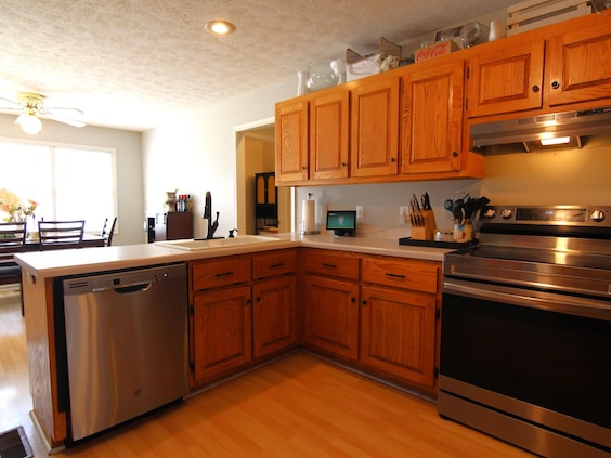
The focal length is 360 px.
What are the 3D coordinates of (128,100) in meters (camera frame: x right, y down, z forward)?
(-2.07, -1.51, 4.17)

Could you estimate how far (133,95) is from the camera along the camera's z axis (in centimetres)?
401

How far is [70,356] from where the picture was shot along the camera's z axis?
1.59m

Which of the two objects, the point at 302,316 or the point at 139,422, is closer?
the point at 139,422

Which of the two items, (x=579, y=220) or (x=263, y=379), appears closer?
(x=579, y=220)

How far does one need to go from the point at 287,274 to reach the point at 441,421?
127 centimetres

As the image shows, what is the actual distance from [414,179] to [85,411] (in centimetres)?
218

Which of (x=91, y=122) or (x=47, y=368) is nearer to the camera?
(x=47, y=368)

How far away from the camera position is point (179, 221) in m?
4.66

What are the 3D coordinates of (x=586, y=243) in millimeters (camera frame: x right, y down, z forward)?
(1445, 72, 1902)

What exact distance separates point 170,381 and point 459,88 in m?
2.31

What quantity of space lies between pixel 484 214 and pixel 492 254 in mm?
420

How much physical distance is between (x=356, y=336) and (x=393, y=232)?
87 cm

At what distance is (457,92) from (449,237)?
0.85 meters

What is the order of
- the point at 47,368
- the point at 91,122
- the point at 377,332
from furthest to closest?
1. the point at 91,122
2. the point at 377,332
3. the point at 47,368

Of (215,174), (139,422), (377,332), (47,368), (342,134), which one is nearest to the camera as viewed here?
(47,368)

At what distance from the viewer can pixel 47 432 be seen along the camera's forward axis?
1.68 metres

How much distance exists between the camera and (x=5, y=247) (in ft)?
11.7

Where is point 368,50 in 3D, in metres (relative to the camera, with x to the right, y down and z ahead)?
(0.50, -1.41, 2.87)

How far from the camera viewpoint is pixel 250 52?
2.87m

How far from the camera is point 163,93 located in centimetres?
395

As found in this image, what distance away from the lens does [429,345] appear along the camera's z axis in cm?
202

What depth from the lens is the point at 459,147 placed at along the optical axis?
2.11m
